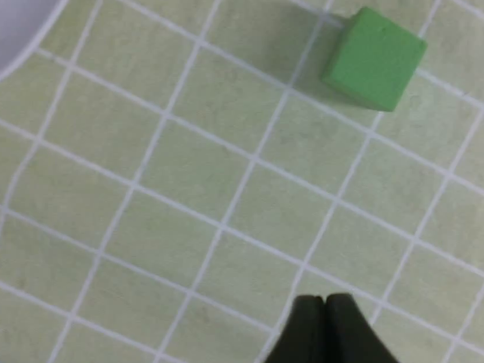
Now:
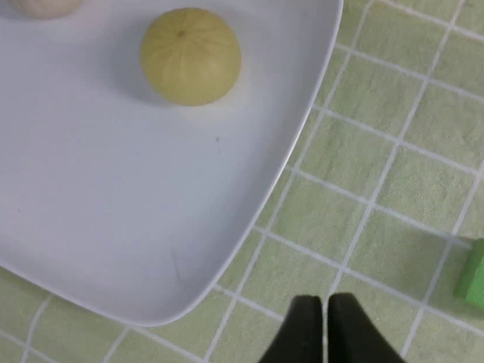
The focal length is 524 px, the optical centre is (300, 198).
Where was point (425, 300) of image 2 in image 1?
[290, 83]
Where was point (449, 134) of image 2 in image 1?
out of view
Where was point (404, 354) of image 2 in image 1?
[263, 138]
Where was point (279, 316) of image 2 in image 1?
[126, 92]
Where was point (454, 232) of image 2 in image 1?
[326, 8]
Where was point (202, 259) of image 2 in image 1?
[23, 15]
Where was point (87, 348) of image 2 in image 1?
out of view
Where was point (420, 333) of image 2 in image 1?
[282, 117]
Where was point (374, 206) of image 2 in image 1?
out of view
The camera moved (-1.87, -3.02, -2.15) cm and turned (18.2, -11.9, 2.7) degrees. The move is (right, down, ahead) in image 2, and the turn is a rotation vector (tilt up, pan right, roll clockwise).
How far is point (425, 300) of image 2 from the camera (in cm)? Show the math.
Match in image 1: (290, 83)
Lens distortion: small
Without the rotation = (290, 83) rotated by (-18.2, 11.9, -2.7) degrees = (399, 249)
Disparity in y = 249 - 300 = -51 px
Pixels from centre = 249 - 198 = 51 px
Depth = (focal length · move down - pixels from centre · move ahead) / disparity = (524 · (-3.02) - 51 · (-2.15)) / (-51) = (-1582.48 - (-109.65)) / (-51) = -1472.83 / (-51) = 28.9 cm
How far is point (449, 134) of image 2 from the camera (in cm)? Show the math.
Match in image 1: out of view, so can't triangulate
Depth by eye ≈ 30.4 cm
